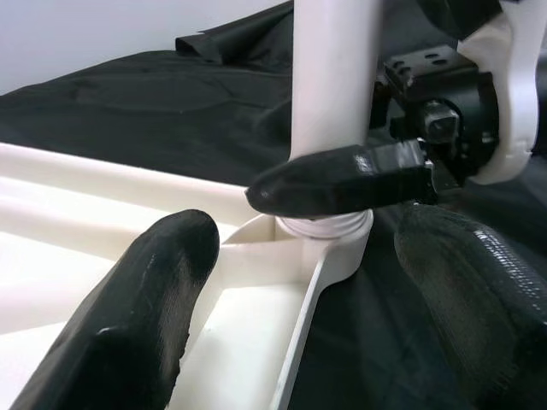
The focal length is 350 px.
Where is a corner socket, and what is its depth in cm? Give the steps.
Location: (320, 230)
Endpoints: (283, 230), (370, 223)
Apparent size = sqrt((370 - 283)**2 + (230 - 223)**2) = 87 px
Real size ~ 4.8 cm
Distance = focal length * real size / apparent size = 350 * 4.8 / 87 = 19.3 cm
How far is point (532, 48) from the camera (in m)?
0.118
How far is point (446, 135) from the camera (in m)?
0.135
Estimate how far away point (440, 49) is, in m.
0.152
